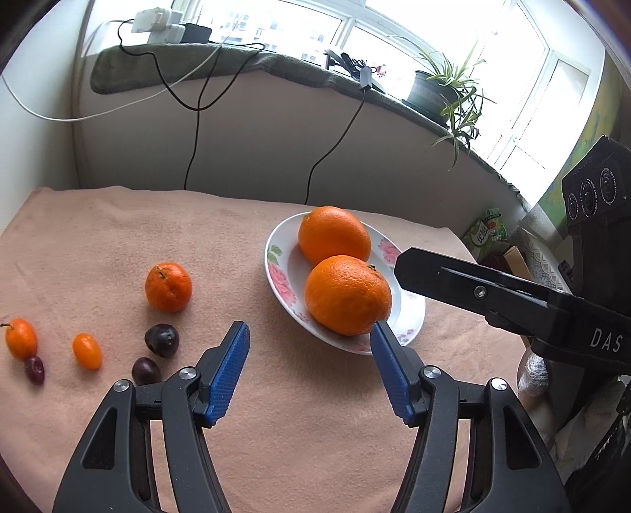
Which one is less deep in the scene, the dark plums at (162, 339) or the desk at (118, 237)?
the dark plums

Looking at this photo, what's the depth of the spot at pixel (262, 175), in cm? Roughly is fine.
43 cm

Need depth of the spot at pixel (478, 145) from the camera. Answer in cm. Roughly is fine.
141 cm

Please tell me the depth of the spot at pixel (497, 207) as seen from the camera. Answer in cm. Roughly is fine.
72 cm

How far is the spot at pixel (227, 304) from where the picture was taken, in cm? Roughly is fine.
20 cm

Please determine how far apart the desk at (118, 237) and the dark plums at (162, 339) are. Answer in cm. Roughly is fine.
14 cm

